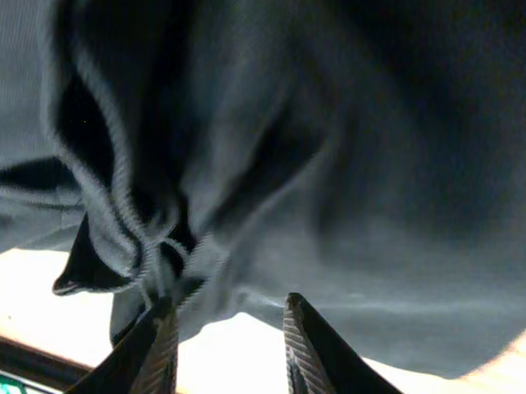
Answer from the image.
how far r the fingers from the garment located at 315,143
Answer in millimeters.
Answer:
58mm
